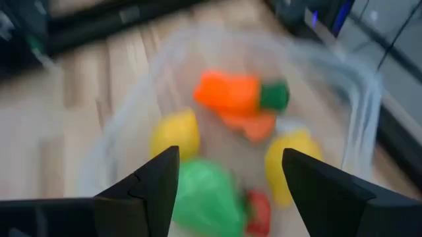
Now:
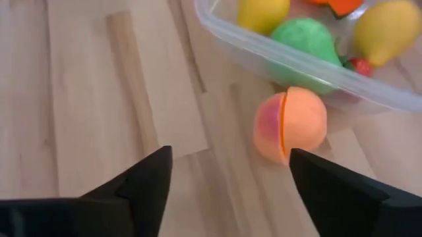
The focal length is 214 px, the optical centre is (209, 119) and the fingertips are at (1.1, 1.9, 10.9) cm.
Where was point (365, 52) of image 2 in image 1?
[273, 185]
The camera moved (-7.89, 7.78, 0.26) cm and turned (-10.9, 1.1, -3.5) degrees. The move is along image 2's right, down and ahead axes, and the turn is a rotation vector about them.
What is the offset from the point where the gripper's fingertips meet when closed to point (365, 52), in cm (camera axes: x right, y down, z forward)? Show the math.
Match in image 1: (273, 185)
Lens distortion: small
Without the rotation = (273, 185) rotated by (10.9, -1.1, 3.5) degrees = (263, 146)
Disparity in x = 263 − 365 = -102 px
Pixels from centre = 263 − 209 = 54 px
Depth = (focal length × move right − pixels from centre × move ahead) ÷ disparity = (214 × (-7.89) − 54 × 0.26) ÷ (-102) = (-1688.46 − 14.04) ÷ (-102) = -1702.5 ÷ (-102) = 16.7 cm
Right of the camera ≈ 12.4 cm
Down from the camera ≈ -5.3 cm
From the fingertips = (right, down, depth) − fingertips = (12.4, -5.3, 16.7) − (1.1, 1.9, 10.9) = (11.3, -7.2, 5.8) cm
Between the fingers? no
